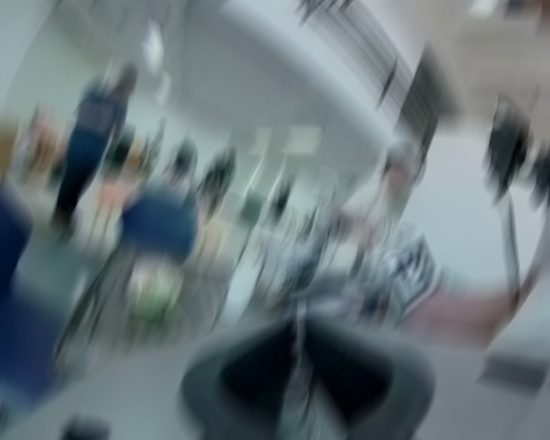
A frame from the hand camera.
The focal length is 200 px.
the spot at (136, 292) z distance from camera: 0.51 m
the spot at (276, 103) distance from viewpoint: 3.39 m
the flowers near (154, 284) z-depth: 0.53 m
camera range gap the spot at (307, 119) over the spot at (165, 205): 2.40 m
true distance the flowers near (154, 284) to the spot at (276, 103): 3.71 m
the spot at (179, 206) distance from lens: 1.14 m
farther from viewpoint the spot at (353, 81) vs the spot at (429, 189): the spot at (429, 189)
